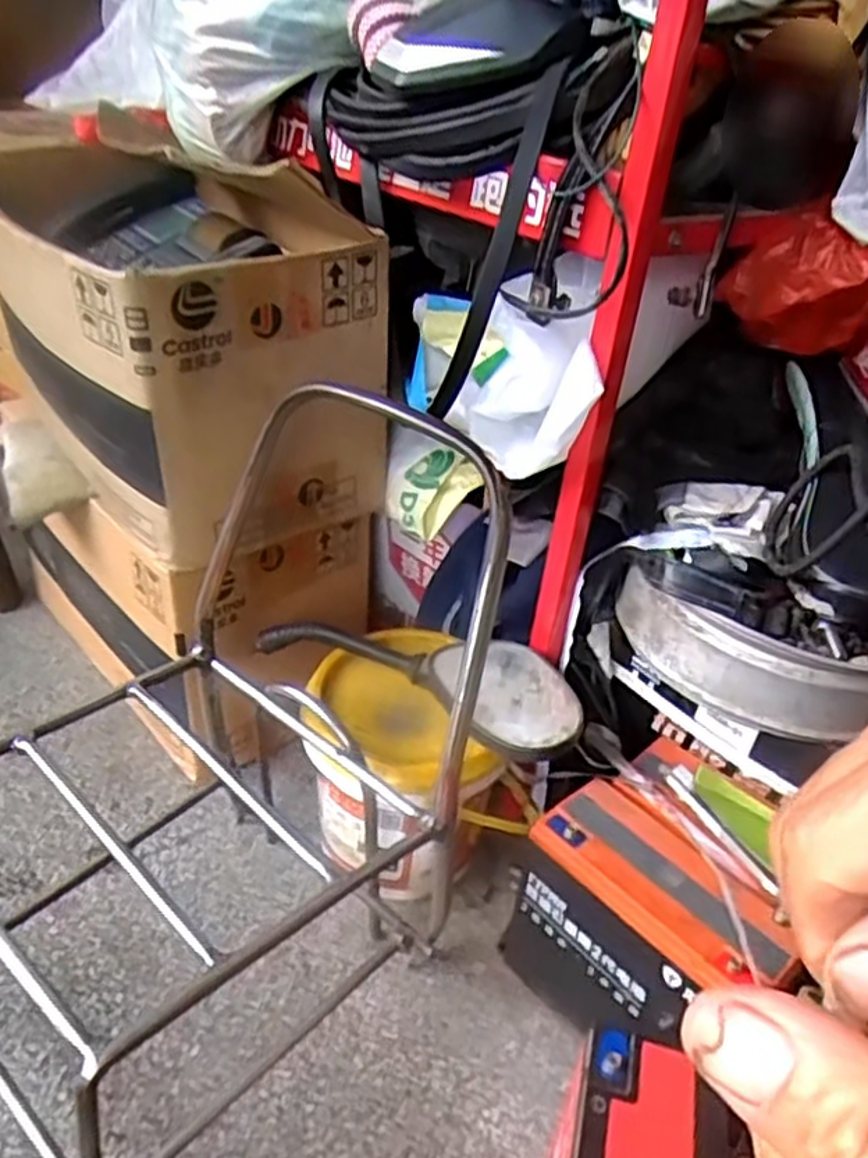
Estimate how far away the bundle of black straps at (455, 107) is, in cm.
62.2
